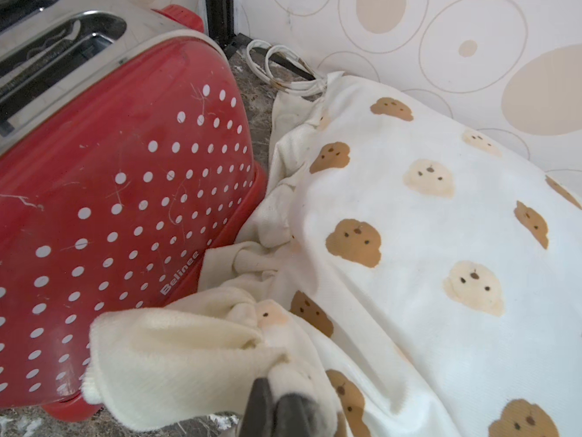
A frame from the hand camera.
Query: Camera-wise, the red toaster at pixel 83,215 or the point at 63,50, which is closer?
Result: red toaster at pixel 83,215
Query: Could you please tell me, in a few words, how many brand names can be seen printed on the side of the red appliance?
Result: One brand name.
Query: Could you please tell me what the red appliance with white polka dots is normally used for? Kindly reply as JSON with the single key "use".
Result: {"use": "toasting bread"}
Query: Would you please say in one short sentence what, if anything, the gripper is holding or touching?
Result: The gripper is holding a piece of cream-white fabric.
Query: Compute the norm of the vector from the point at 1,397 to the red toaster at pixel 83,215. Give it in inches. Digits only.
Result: 4.4
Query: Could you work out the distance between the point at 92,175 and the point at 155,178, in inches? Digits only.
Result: 1.5
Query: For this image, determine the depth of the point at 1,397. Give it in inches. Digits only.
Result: 5.9
